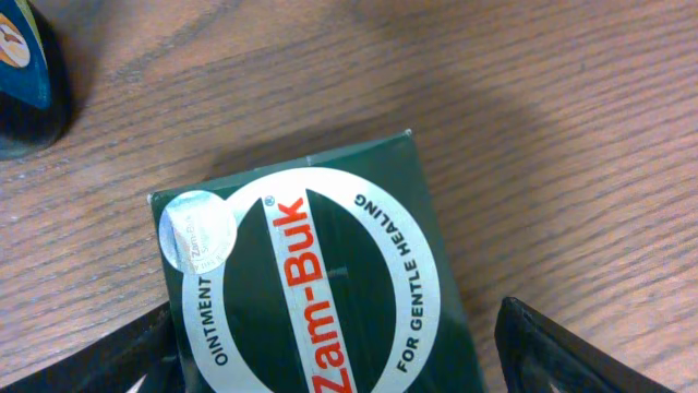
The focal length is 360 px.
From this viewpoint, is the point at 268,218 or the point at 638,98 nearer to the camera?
the point at 268,218

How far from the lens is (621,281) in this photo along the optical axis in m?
0.105

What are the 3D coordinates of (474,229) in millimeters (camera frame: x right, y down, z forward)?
(38, 10, 105)

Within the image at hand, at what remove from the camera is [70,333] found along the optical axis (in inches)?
3.86

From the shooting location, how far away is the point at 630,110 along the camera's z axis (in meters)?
0.110

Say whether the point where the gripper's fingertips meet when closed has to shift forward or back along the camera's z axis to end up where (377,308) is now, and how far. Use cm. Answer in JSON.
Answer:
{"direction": "back", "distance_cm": 2.0}

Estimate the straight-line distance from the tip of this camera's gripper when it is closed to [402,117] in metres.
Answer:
0.062

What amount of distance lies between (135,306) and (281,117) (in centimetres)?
6.8

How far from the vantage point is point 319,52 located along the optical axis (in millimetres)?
109

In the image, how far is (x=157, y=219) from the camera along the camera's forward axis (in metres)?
0.074

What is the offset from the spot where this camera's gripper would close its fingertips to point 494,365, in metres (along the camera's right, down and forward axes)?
(0.043, 0.014, 0.006)

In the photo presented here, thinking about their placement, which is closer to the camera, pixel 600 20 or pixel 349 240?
pixel 349 240

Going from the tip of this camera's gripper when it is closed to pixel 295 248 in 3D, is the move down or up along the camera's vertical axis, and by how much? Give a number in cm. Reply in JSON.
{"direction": "up", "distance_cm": 2.4}

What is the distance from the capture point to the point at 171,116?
10.5cm

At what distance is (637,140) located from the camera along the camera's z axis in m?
0.109

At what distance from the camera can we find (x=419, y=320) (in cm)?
7.5

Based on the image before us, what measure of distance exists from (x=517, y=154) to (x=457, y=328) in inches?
2.33

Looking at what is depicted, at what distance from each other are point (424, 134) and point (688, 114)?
8.5 centimetres

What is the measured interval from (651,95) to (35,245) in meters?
0.192

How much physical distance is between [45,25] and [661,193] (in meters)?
0.192

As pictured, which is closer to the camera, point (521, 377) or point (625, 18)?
point (521, 377)

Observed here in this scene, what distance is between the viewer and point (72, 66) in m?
0.106

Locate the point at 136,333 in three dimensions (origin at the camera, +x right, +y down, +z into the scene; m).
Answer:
(-0.042, 0.028, 0.071)

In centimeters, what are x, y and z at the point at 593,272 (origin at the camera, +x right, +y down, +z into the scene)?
(7.4, 2.3, 10.5)

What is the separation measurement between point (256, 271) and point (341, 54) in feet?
0.234
